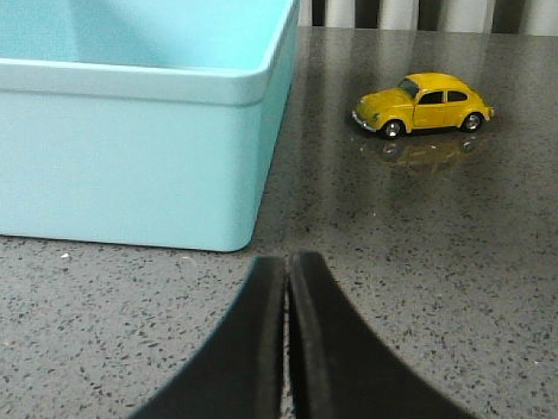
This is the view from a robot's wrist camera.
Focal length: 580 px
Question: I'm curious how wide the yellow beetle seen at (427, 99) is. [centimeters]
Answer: Best guess: 4.5 cm.

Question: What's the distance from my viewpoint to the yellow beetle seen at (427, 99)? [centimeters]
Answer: It's roughly 44.9 cm from the lens.

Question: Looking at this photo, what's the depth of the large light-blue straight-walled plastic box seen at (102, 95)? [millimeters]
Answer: About 264 mm from the camera.

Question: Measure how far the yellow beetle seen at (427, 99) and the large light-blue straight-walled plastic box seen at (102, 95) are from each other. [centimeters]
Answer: Looks like 26.3 cm.

